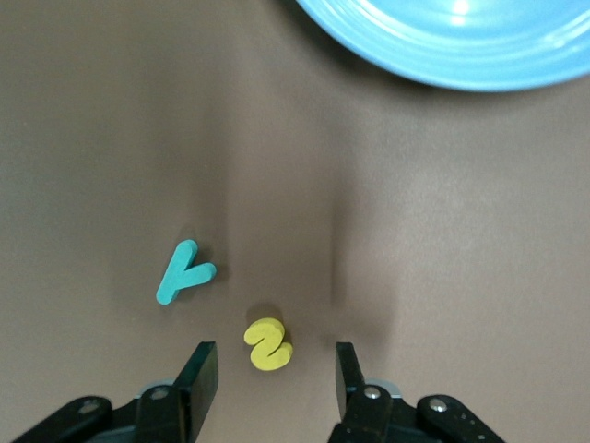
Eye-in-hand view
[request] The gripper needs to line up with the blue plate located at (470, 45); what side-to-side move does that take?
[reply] 8.4 centimetres right
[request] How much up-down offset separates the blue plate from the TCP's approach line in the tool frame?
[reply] 13.9 centimetres up
